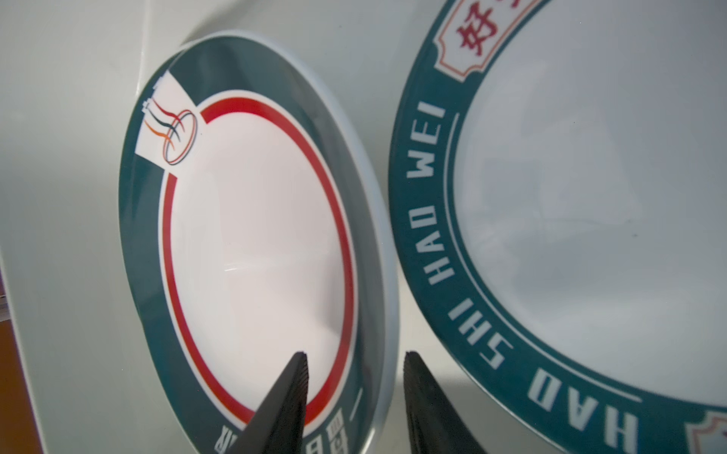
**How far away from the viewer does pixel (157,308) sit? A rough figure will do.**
18cm, roughly.

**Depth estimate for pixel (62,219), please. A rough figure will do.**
Maybe 18cm.

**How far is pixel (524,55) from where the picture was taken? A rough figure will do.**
About 9cm from the camera.

